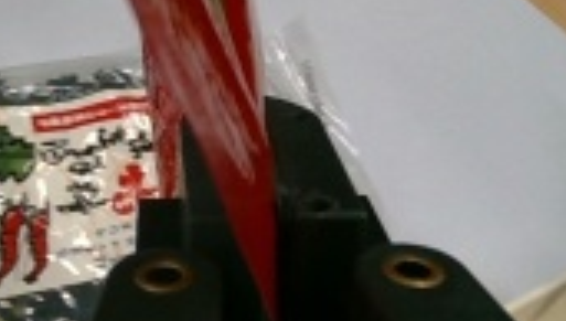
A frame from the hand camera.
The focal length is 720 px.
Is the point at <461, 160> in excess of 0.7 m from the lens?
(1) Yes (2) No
2
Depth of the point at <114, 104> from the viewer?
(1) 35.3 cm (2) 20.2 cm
1
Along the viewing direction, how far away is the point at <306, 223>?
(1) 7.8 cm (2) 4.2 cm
1
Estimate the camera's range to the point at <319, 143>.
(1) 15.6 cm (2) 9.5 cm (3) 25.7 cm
2
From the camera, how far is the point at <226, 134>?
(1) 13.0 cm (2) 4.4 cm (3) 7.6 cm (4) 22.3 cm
3
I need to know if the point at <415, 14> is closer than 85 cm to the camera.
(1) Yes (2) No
1
